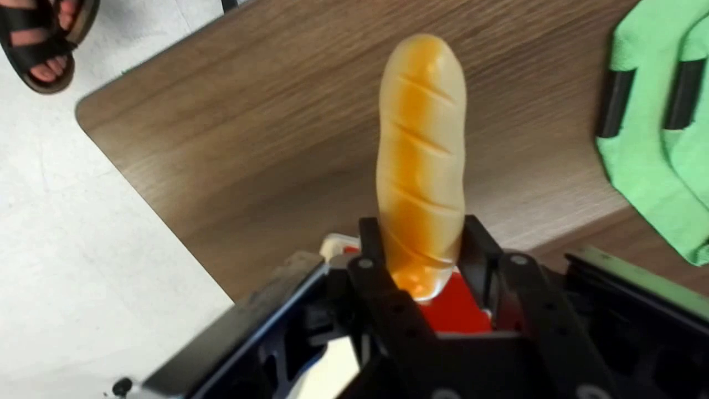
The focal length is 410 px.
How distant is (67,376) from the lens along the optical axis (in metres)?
1.318

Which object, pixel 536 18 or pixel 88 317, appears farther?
pixel 88 317

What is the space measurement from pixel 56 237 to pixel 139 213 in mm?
247

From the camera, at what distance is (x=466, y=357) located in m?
0.088

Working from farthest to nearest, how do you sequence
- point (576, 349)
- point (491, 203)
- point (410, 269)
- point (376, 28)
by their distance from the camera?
point (491, 203), point (376, 28), point (410, 269), point (576, 349)

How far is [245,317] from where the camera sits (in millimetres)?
99

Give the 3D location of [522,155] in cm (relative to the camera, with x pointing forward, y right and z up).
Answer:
(30.9, 12.6, 3.4)

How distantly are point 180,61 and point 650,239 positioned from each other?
39.6 cm

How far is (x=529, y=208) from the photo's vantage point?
0.332m

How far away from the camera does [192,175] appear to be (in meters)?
0.308

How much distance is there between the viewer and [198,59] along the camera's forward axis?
10.53 inches

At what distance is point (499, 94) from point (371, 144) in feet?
0.316

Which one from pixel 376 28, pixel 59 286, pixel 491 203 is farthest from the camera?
pixel 59 286

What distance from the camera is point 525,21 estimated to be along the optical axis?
262 mm

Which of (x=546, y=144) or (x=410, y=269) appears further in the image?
(x=546, y=144)

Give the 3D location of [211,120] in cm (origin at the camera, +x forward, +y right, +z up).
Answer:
(28.7, -10.2, 5.7)

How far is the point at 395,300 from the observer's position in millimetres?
100

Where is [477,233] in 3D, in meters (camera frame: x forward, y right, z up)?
(0.151, 0.045, -0.012)

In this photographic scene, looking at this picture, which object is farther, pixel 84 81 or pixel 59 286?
pixel 59 286

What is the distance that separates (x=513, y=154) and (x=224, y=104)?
0.214m

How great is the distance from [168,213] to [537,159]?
291mm

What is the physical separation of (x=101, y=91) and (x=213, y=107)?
0.075 metres

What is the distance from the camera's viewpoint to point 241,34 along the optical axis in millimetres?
260
